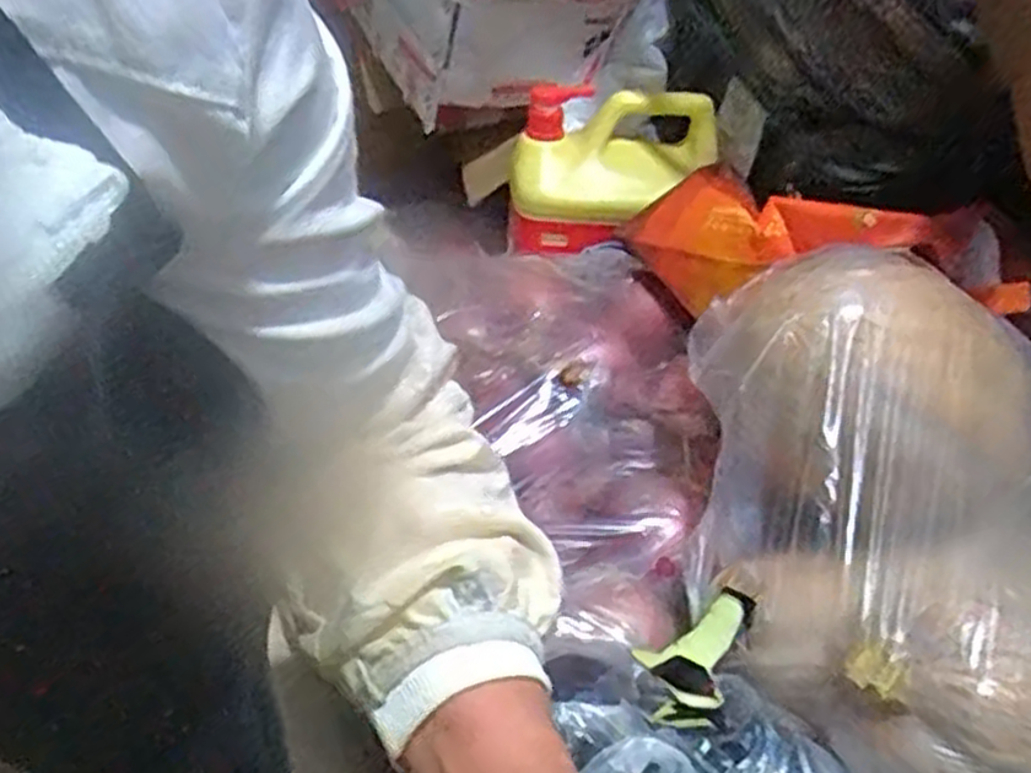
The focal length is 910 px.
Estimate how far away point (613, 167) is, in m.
0.86
